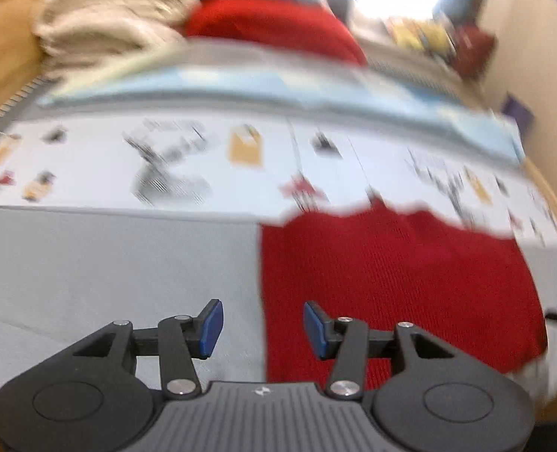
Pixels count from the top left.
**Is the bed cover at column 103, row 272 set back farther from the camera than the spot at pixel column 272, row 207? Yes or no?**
No.

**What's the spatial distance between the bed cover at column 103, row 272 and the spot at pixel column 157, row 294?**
8 cm.

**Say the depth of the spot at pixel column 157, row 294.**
31 cm.

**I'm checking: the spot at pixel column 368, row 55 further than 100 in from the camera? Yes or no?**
No.

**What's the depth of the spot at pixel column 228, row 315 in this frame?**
31 cm.

